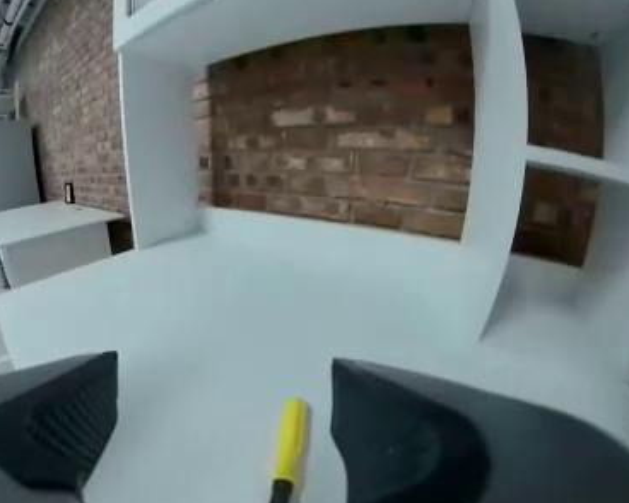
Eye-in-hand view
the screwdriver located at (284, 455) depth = 18 cm.
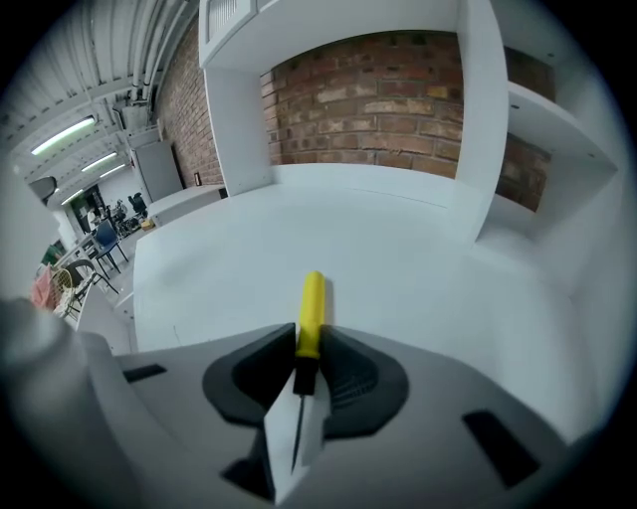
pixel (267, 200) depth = 44 cm.
